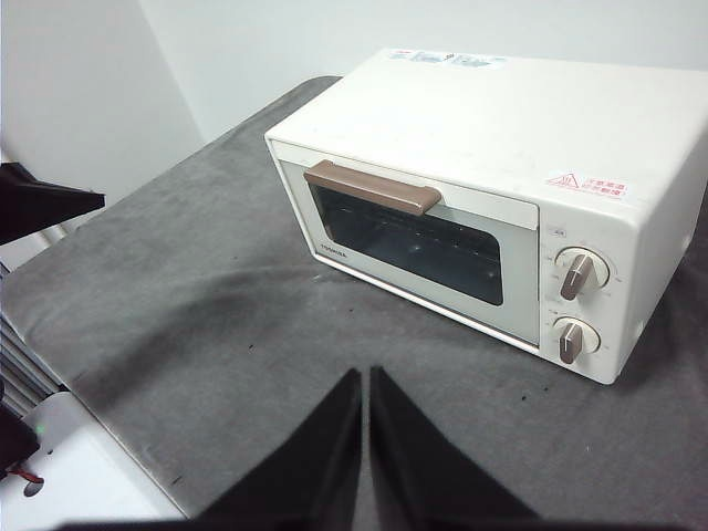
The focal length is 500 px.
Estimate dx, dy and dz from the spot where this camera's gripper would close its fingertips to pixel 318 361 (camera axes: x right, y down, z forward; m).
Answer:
(-0.050, 0.077, 0.422)

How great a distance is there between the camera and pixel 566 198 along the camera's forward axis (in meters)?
0.335

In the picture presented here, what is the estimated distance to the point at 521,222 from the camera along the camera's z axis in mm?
367

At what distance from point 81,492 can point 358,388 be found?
1.617 ft

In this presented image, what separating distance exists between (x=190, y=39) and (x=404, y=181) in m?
1.088

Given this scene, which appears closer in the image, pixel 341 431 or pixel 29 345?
pixel 341 431

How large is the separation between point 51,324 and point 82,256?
0.148 meters

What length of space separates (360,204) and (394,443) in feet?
1.435

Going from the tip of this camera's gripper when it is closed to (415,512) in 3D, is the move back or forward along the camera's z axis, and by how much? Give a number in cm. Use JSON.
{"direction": "back", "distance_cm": 5.5}

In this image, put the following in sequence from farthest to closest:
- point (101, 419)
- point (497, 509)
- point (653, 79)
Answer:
point (101, 419), point (653, 79), point (497, 509)

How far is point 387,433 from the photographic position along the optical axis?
89mm

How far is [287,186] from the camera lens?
22.37 inches

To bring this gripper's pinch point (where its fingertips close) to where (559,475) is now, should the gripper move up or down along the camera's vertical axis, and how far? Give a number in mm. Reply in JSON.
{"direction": "down", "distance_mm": 142}

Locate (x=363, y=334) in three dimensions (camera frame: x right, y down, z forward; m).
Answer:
(0.001, 0.079, 0.558)

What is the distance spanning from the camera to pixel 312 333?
1.889 feet

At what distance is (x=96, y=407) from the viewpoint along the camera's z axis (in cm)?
56.3

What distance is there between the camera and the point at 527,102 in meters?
0.443

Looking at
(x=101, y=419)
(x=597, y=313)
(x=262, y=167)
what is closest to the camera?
(x=597, y=313)

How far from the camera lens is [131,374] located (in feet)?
1.931

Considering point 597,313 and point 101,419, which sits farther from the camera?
point 101,419

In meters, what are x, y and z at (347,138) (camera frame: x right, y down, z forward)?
(-0.014, -0.117, 0.467)

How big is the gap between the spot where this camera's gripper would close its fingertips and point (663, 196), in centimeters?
29.1

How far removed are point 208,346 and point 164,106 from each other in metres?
1.053

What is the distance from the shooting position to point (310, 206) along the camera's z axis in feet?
1.880

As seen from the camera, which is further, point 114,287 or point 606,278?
point 114,287

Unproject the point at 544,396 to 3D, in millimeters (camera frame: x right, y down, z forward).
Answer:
(166, 121, 457)

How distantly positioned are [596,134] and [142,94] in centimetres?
129.7
